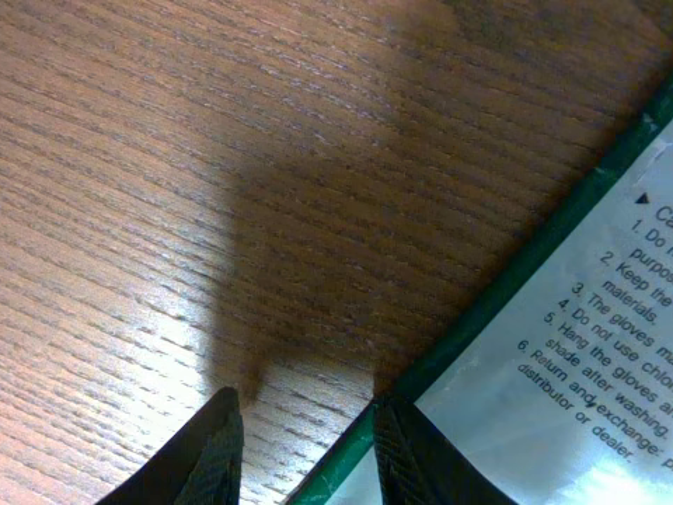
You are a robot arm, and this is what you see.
Question: depth of the spot at pixel (244, 251)
Answer in a sentence.
Answer: The spot at pixel (244, 251) lies at roughly 9.3 cm from the camera.

Question: What's the distance to the spot at pixel (201, 351) from the camera position? Answer in a sentence.
Answer: Looking through the camera, the spot at pixel (201, 351) is about 9.8 cm away.

Question: Is it more than 19 cm from the camera to the spot at pixel (511, 446)?
Answer: no

Question: Check whether the distance from the camera to the spot at pixel (670, 68) exceeds 6 cm.
Answer: yes

Question: depth from camera for the spot at pixel (264, 394)
Answer in a sentence.
Answer: The depth of the spot at pixel (264, 394) is 9.9 cm.

Question: Camera distance of the spot at pixel (323, 271)? Answer in a sentence.
Answer: In camera coordinates, the spot at pixel (323, 271) has a depth of 9.4 cm.

Question: How far off is the spot at pixel (363, 103) from whoever took this picture? Answer in a sentence.
Answer: The spot at pixel (363, 103) has a depth from the camera of 8.8 cm.

